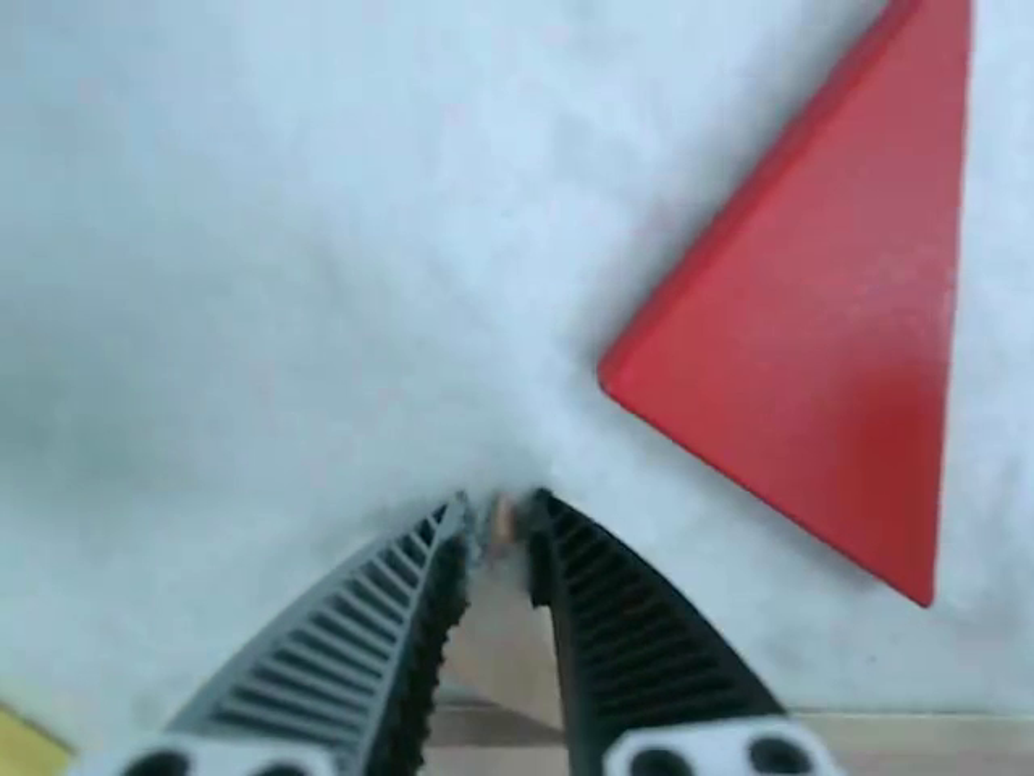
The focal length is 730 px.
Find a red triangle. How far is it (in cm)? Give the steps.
Pixel: (826, 324)
Edges: (664, 283), (954, 304)
Span in pixels = sqrt((954 - 664)^2 + (304 - 283)^2) = 291 px
Actual span ≈ 4.1 cm
Depth = focal length * actual span / span in pixels = 730 * 4.1 / 291 = 10.3 cm
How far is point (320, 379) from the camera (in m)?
0.114
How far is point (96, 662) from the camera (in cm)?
13.6
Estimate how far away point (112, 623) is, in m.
0.133
